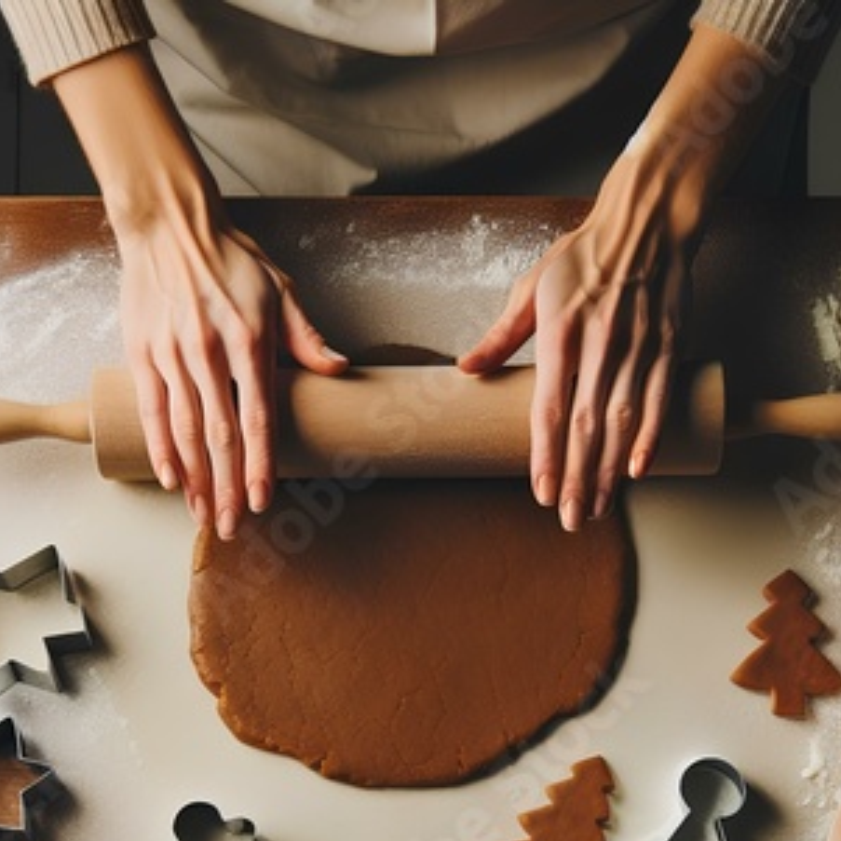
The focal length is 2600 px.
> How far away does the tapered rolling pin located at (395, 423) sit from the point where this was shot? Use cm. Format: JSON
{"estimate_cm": 111.2}
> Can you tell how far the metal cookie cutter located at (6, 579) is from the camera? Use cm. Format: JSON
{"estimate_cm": 115.7}
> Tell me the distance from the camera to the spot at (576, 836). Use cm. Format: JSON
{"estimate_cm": 114.4}
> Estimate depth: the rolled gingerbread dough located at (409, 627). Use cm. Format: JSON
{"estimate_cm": 115.0}
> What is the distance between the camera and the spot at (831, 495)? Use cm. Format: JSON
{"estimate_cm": 116.8}
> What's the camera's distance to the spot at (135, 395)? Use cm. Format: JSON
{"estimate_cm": 111.7}
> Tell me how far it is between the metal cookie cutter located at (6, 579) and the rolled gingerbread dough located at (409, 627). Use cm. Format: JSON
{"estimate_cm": 18.0}
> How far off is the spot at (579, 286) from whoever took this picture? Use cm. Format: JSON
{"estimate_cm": 111.5}
